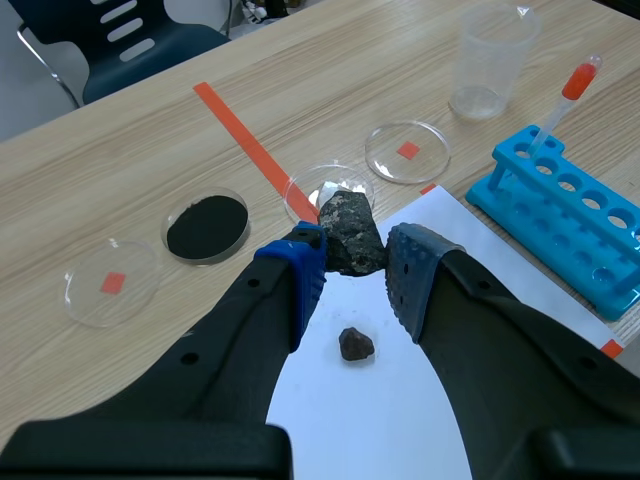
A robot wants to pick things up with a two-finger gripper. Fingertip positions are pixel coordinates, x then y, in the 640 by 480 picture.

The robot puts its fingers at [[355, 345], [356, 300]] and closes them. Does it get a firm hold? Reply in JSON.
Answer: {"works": false, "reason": "finger_hits_object"}

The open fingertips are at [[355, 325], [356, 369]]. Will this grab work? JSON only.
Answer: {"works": true}

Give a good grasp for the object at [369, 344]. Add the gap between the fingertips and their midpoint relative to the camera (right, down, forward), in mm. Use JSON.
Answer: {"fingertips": [[326, 345], [387, 346]], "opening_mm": 48, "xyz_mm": [27, 79, 314]}

